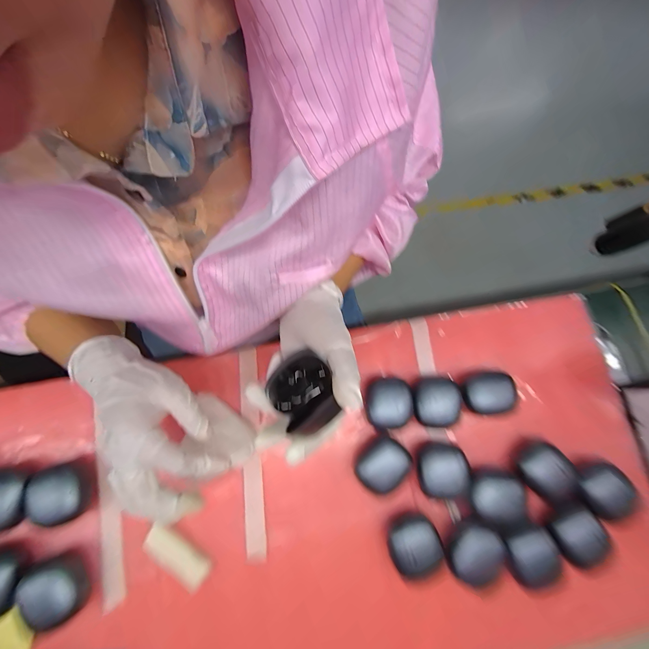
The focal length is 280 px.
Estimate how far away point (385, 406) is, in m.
0.287
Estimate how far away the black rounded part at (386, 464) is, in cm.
28.8
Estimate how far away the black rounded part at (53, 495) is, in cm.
27.0
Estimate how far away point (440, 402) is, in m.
0.280
